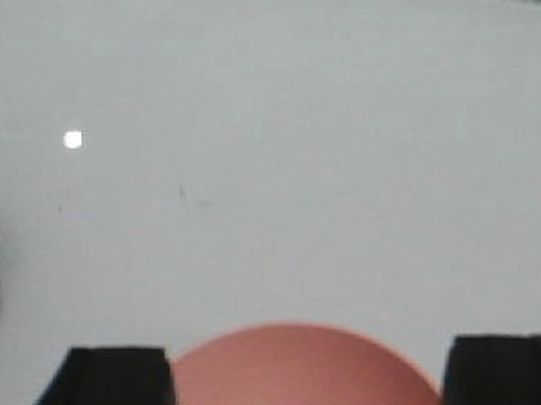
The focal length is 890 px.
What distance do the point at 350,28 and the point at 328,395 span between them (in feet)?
1.452

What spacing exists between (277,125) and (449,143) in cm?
12.5

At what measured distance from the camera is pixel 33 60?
73.7 cm

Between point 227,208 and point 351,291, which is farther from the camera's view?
point 227,208

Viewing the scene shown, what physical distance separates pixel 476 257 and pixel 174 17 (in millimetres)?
402

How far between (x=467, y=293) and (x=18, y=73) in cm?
41.3

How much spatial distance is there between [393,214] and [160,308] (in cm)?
16.2

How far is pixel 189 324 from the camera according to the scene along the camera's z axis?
481mm

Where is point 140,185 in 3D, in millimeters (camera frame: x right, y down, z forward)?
(-86, -11, 588)

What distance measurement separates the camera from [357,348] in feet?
1.326

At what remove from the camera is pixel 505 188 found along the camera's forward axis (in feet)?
1.903

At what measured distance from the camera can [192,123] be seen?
25.72 inches

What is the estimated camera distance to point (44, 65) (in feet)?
2.398

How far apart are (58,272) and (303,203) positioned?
0.157m

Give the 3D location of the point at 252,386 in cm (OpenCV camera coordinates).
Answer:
(-0.8, 8.5, 41.8)

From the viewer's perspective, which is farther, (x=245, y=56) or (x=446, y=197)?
(x=245, y=56)

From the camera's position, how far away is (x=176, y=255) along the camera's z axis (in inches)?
20.78

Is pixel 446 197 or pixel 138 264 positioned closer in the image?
pixel 138 264

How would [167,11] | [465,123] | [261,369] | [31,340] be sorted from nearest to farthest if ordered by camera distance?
[261,369], [31,340], [465,123], [167,11]

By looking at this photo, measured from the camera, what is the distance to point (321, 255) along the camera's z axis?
527mm

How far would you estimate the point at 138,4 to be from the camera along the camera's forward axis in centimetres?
82.9

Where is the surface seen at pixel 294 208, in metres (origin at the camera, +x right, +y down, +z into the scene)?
(0.015, 0.004, 0.566)

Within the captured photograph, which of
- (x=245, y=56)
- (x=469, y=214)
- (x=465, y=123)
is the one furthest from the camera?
(x=245, y=56)
